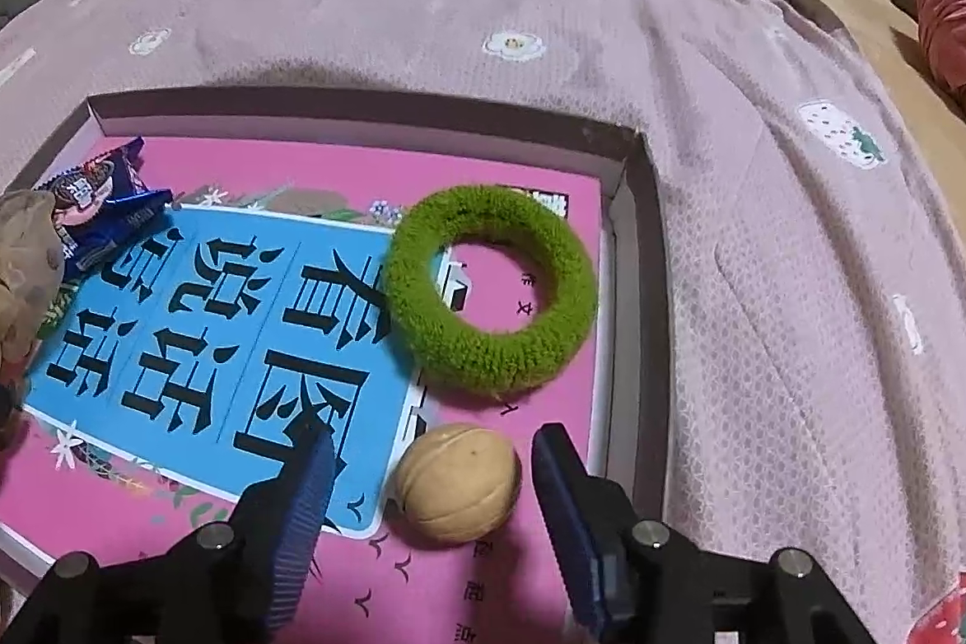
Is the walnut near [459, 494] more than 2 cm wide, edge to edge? Yes
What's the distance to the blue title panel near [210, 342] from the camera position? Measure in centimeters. It's roughly 17.3 cm from the lens.
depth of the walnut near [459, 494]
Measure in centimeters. It's about 11.8 cm away.
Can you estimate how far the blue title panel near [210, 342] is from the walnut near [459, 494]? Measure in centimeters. It comes to 10.9 cm.
